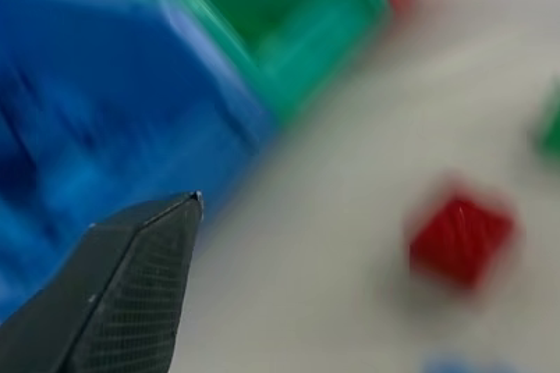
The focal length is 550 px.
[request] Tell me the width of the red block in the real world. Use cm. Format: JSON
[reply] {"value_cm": 2.8}
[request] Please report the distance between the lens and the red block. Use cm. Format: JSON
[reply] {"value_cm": 19.8}
